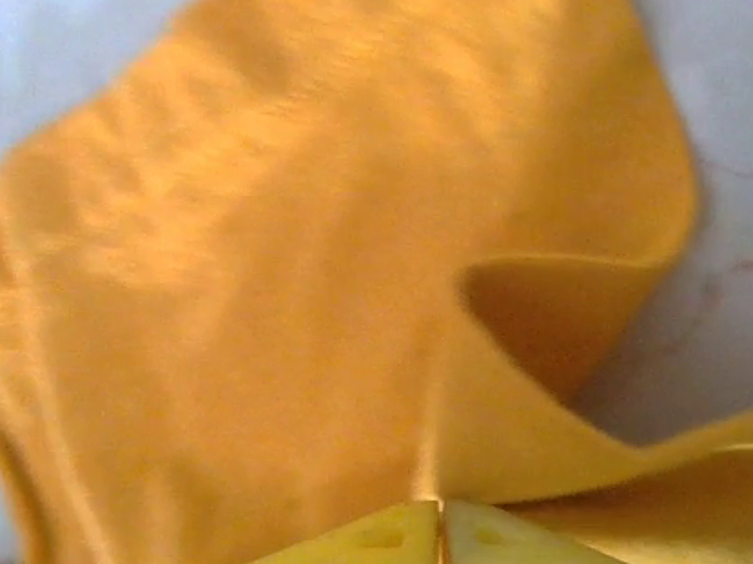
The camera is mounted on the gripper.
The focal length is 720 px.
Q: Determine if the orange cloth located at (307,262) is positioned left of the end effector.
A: Yes.
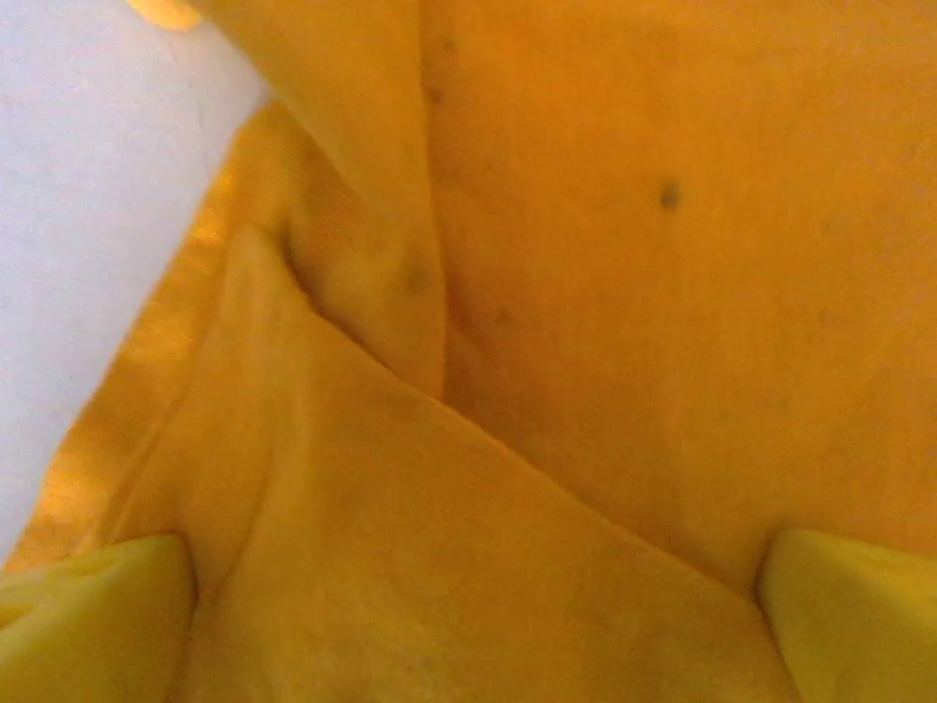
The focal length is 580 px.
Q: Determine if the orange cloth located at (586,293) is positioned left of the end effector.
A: No.
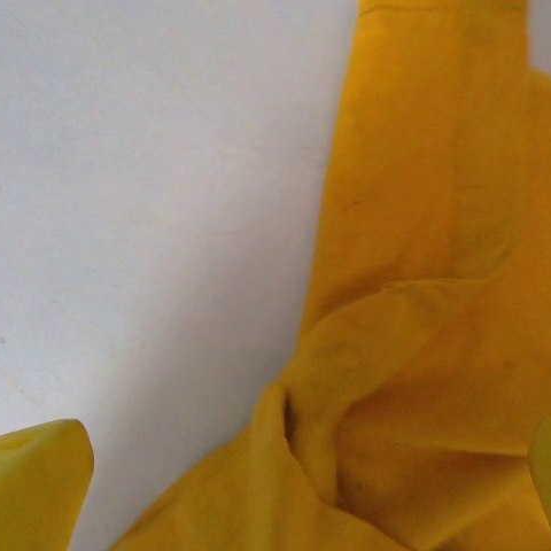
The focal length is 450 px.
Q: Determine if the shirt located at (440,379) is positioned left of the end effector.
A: No.
